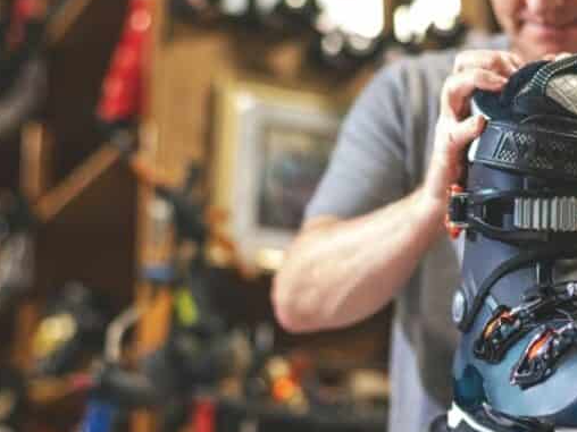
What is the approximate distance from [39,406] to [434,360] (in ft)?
7.90

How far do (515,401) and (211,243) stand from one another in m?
1.77

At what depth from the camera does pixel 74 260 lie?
3955 mm

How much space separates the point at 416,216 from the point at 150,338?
64.3 inches

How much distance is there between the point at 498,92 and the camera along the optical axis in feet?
3.17

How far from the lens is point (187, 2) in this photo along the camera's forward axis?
2.80 meters

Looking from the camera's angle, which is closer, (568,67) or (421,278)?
(568,67)

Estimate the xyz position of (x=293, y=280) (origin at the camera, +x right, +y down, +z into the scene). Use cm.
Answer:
(0, 6, 138)

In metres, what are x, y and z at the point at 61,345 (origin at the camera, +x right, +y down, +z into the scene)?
(-0.52, 0.29, 3.31)

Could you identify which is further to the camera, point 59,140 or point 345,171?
point 59,140

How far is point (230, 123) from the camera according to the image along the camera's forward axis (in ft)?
9.18

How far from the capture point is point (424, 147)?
1485 mm

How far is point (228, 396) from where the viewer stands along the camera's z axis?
259cm

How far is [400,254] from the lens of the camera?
1.22m

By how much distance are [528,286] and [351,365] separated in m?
2.06

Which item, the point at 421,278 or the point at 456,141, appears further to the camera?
the point at 421,278

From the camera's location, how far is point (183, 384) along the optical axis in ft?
8.29

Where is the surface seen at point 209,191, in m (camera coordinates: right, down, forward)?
(-0.15, -0.05, 2.79)

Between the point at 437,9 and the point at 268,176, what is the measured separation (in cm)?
52

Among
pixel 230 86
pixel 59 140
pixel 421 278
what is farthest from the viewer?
pixel 59 140

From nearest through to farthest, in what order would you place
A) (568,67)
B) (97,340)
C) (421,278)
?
1. (568,67)
2. (421,278)
3. (97,340)

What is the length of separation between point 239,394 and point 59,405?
1128mm

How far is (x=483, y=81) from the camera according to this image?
973 mm
